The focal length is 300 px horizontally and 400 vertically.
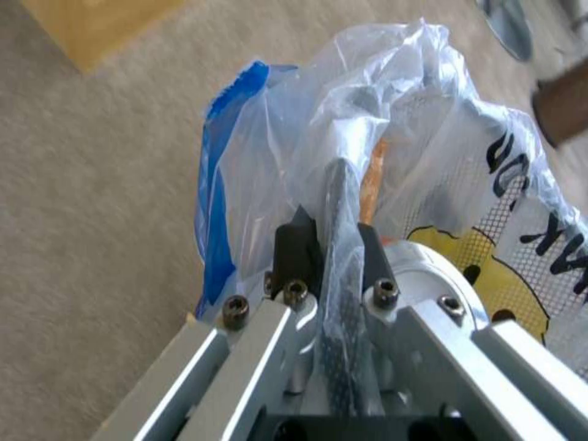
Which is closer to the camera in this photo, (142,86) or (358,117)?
(358,117)

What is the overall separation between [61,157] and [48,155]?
1.6cm

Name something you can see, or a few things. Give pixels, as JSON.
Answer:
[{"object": "bag liner", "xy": [391, 122]}]

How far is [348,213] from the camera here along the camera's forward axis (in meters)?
0.120

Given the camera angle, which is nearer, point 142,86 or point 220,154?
point 220,154

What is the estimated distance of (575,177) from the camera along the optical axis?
4.186 feet

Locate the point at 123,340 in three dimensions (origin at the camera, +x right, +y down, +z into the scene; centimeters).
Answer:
(-23.1, 12.0, 40.5)

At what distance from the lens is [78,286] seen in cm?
39.8

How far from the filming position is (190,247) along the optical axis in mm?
479

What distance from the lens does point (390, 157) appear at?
213mm

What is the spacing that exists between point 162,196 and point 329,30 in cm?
56.3

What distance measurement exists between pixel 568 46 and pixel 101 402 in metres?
2.666

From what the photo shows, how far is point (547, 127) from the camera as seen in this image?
1.306 metres

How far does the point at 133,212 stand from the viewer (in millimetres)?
455

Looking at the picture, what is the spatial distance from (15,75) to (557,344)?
0.669 m

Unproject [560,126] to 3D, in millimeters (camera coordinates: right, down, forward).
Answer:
(1164, -314, 1281)

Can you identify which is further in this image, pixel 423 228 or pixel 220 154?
pixel 423 228

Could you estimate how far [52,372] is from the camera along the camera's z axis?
36.3 cm
